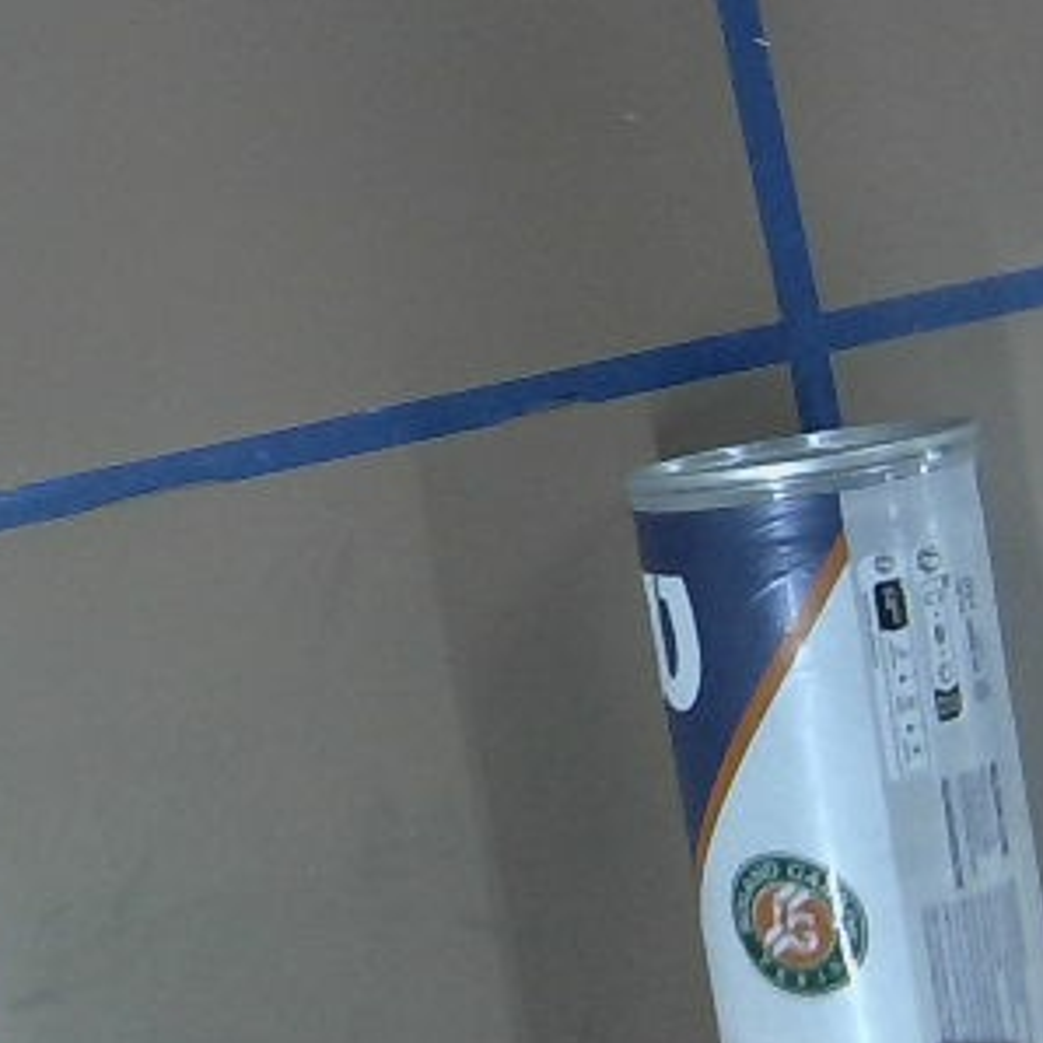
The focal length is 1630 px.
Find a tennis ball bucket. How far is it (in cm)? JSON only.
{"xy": [852, 887], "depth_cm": 33.1}
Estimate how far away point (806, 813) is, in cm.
33.2
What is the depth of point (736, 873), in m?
0.344
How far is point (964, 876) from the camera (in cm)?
33.1
